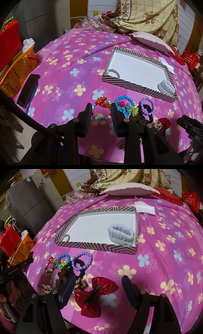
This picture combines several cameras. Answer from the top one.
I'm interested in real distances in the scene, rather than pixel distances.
As the crow flies, point (102, 87) to point (86, 124) is 197 mm.
The depth of point (102, 87) is 267 mm.
The depth of point (167, 98) is 228 mm.
From the camera's viewpoint, the closer of point (141, 59) and point (41, 46) is point (141, 59).
From the viewpoint of this photo, point (86, 124) is 73 mm away.
